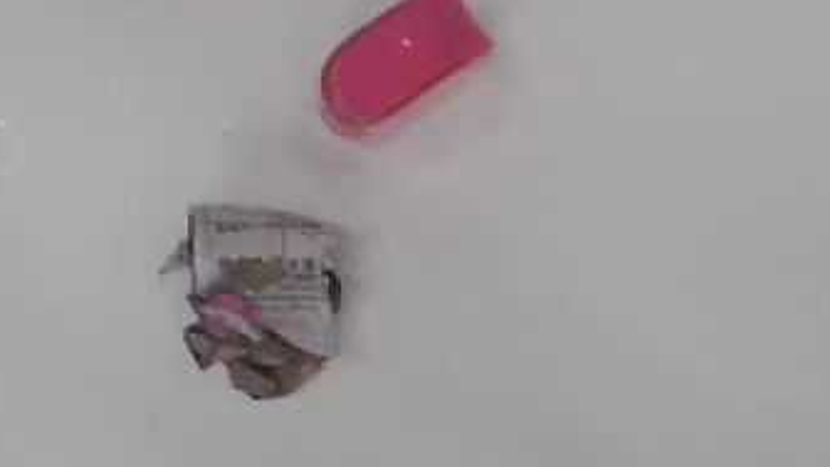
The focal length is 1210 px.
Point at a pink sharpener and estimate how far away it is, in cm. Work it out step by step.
Position in the image: (401, 58)
Opposite edges: (321, 111), (470, 10)
Size in the image = sqrt((470 - 321)^2 + (111 - 10)^2) = 180 px
Physical size ≈ 3.9 cm
Distance = focal length * physical size / size in the image = 1210 * 3.9 / 180 = 26.2 cm
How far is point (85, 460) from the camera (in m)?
0.310
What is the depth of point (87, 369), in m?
0.307
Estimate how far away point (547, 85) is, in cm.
28.6
